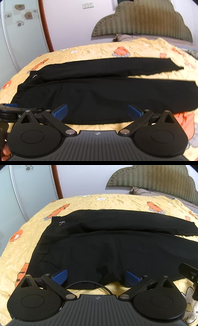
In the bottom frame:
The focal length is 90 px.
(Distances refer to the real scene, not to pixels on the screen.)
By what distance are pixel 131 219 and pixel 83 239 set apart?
171 millimetres

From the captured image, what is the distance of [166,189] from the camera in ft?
3.017

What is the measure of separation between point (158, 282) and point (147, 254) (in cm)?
12.2

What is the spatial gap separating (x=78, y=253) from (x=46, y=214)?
42.5 centimetres

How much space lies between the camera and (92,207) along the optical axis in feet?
1.472

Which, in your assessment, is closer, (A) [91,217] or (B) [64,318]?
(B) [64,318]

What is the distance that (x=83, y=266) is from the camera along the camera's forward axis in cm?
20.2

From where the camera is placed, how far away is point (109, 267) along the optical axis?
17.5 cm

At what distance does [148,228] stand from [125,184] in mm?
1179

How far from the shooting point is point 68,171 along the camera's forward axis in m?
0.969

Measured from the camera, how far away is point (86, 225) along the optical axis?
0.286m

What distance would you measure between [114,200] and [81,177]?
37.99 inches

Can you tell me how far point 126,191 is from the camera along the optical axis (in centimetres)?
113.8

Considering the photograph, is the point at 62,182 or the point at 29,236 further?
the point at 62,182

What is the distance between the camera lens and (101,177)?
103.8 centimetres

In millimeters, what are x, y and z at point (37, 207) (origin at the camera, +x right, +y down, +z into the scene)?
(-686, -455, 807)

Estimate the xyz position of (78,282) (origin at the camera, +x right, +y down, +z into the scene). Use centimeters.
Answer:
(-3.9, 7.1, 17.5)

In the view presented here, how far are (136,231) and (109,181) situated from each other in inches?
46.90

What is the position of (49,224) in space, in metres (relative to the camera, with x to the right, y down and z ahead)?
(-0.219, -0.103, 0.364)

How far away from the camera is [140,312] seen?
4.2 cm

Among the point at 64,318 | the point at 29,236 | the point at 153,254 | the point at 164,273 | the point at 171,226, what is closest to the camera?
the point at 64,318

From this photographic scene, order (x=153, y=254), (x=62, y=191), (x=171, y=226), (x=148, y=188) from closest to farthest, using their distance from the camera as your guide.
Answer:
(x=153, y=254) → (x=171, y=226) → (x=148, y=188) → (x=62, y=191)

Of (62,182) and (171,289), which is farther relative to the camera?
(62,182)
